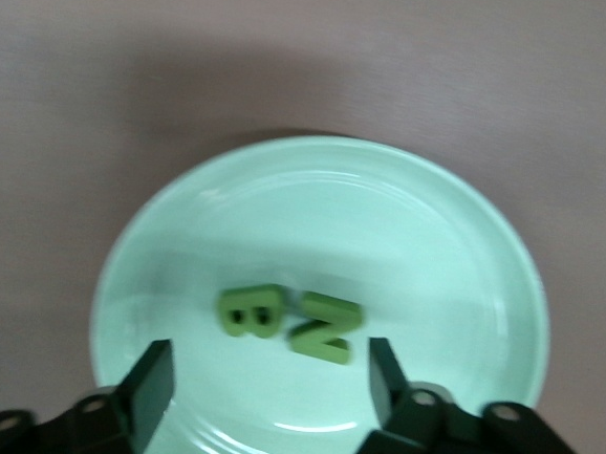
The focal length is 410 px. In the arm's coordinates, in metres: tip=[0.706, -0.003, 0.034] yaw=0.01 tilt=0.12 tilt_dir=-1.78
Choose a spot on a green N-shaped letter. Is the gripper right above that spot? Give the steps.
Green N-shaped letter: pixel (314, 339)
Where the gripper would land: (274, 320)
Error right in the picture ≈ 0.018 m
Error up in the picture ≈ -0.010 m
Picture right, in the arm's axes = (cos(yaw), sin(yaw)) = (cos(0.01), sin(0.01)) = (1.000, 0.010)
Picture up, in the arm's axes = (-sin(yaw), cos(yaw)) = (-0.010, 1.000)
Move = error right × picture right + error up × picture up = 0.018 × (1.000, 0.010) + (-0.010) × (-0.010, 1.000) = (0.018, -0.010) m
Target = tip + move = (0.706, -0.003) + (0.018, -0.010) = (0.724, -0.013) m
Distance to move = √(0.018² + (-0.010)²) = 0.021 m
Lined up (within 0.02 m)? 0.021 ≥ 0.02, so no
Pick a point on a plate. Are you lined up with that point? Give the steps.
Plate: pixel (359, 222)
Where the gripper would land: (274, 320)
Error right in the picture ≈ 0.038 m
Error up in the picture ≈ 0.045 m
Picture right, in the arm's axes = (cos(yaw), sin(yaw)) = (cos(0.01), sin(0.01)) = (1.000, 0.010)
Picture up, in the arm's axes = (-sin(yaw), cos(yaw)) = (-0.010, 1.000)
Move = error right × picture right + error up × picture up = 0.038 × (1.000, 0.010) + 0.045 × (-0.010, 1.000) = (0.038, 0.045) m
Target = tip + move = (0.706, -0.003) + (0.038, 0.045) = (0.744, 0.042) m
Distance to move = √(0.038² + 0.045²) = 0.059 m
Lined up (within 0.02 m)? 0.059 ≥ 0.02, so no
